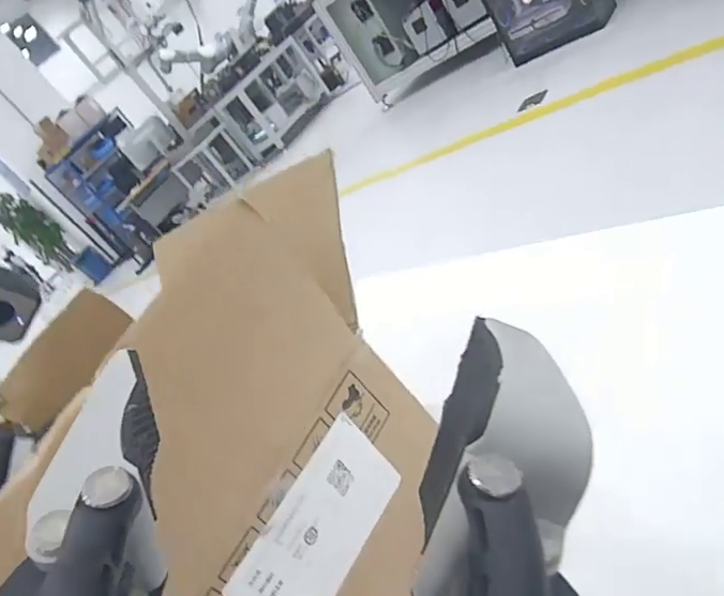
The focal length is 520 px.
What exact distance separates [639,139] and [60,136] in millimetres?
6430

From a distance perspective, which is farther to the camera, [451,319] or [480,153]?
[480,153]

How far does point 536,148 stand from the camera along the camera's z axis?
83.50 inches

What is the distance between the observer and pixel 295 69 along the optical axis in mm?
5584

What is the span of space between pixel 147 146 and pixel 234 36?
155.7cm

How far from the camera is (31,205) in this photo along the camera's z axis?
20.706ft

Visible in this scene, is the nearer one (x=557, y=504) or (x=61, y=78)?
(x=557, y=504)

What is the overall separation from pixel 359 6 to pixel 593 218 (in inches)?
105.70

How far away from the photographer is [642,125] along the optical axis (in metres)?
1.789

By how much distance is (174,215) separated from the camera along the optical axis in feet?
18.973

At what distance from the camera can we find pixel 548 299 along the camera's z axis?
0.499m

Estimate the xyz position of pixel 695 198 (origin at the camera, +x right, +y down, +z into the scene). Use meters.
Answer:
(0.843, -0.249, 1.403)

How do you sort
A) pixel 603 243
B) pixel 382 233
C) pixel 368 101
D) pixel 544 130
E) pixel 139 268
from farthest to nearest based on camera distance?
pixel 139 268, pixel 368 101, pixel 382 233, pixel 544 130, pixel 603 243

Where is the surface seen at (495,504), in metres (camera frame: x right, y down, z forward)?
(0.021, 0.033, 0.080)

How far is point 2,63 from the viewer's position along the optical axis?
6065mm

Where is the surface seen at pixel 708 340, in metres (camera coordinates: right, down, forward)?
(0.238, 0.030, 0.371)

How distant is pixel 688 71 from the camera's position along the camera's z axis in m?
1.855

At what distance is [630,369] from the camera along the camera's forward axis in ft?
1.280

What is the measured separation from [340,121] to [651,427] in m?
4.655

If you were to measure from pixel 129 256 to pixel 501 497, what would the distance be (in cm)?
690.5

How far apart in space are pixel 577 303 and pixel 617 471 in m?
0.174

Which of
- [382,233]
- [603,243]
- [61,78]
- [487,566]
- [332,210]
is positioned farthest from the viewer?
[61,78]

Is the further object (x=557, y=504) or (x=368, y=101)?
(x=368, y=101)
